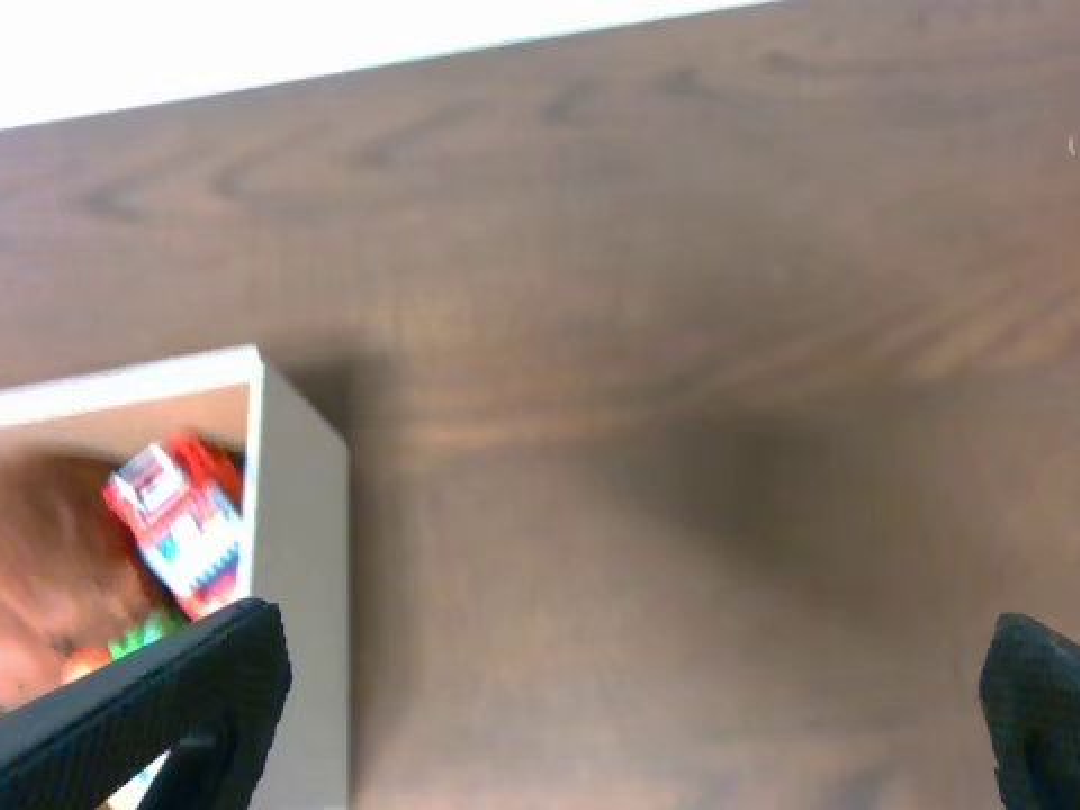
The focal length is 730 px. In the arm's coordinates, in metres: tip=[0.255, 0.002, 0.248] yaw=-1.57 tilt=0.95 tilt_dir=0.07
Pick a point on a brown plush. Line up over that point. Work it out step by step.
Brown plush: pixel (37, 586)
Going straight down, the gripper lands at: (679, 771)
Offset right in the picture ≈ -0.263 m
Offset up in the picture ≈ 0.064 m
Picture right, in the arm's axes = (cos(yaw), sin(yaw)) = (cos(-1.57), sin(-1.57)) = (0.001, -1.000)
Picture up, in the arm's axes = (-sin(yaw), cos(yaw)) = (1.000, 0.001)
Move = offset right × picture right + offset up × picture up = -0.263 × (0.001, -1.000) + 0.064 × (1.000, 0.001) = (0.064, 0.263) m
New position = tip + move = (0.255, 0.002) + (0.064, 0.263) = (0.319, 0.265) m
Distance to move = √(0.064² + 0.263²) = 0.271 m
Lined up before the move (within 0.02 m)? 0.271 ≥ 0.02, so no
